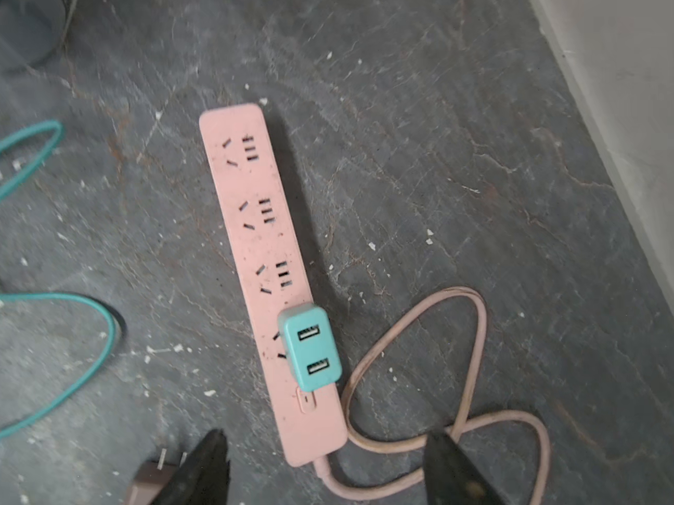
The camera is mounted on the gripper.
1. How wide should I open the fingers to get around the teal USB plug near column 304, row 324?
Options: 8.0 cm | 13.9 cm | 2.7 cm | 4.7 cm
2.7 cm
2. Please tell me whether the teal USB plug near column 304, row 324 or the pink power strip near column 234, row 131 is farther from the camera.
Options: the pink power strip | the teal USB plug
the pink power strip
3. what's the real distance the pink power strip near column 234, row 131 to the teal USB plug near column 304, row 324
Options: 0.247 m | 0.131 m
0.131 m
